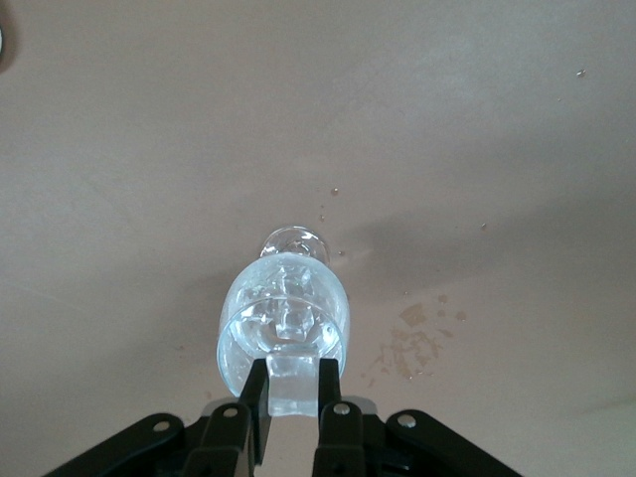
<question>distance from the surface at (245, 167) to the surface at (413, 157)?
(1) 16 cm (2) 8 cm</question>
<answer>(1)</answer>
<question>What is the depth value of the surface at (297, 241)?
(1) 38 cm (2) 19 cm</question>
<answer>(1)</answer>
<question>Camera distance of the surface at (245, 167)?
(1) 37 cm (2) 24 cm (3) 16 cm (4) 55 cm</question>
<answer>(1)</answer>
